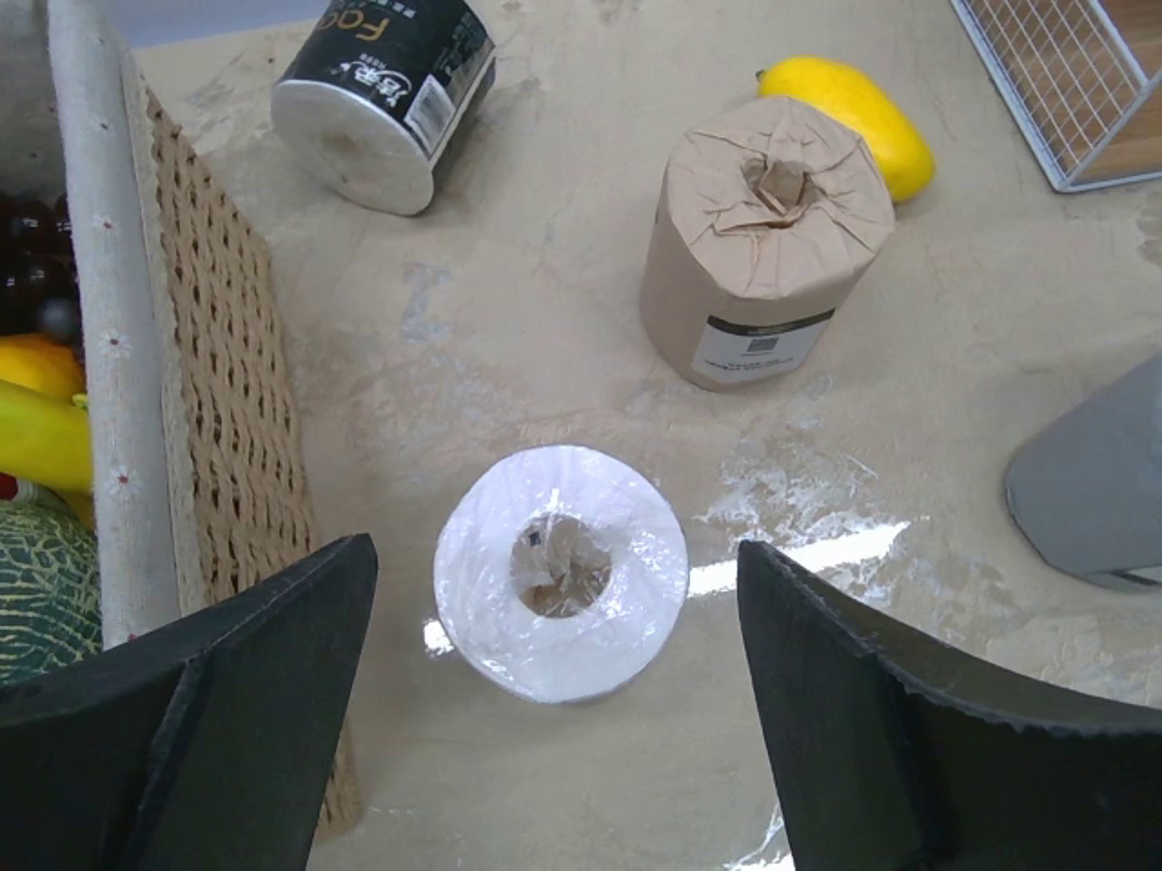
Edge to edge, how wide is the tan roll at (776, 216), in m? Roughly 0.099 meters
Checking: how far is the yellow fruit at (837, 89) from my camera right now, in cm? Roughly 41.7 centimeters
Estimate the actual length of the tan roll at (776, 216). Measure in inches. Roughly 5.7 inches
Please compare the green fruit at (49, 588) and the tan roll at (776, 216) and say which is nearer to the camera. The green fruit
